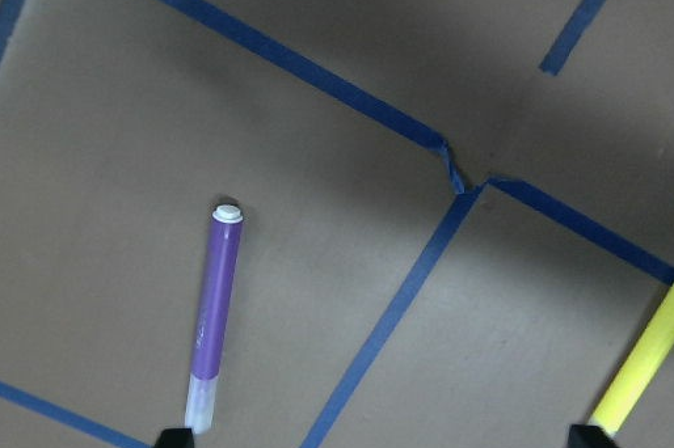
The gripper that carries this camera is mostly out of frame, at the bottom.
[INFO] claw alignment to the purple pen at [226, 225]: left 0.07 meters, up 0.04 meters
[INFO] gripper advance to level with the purple pen: 0.15 meters
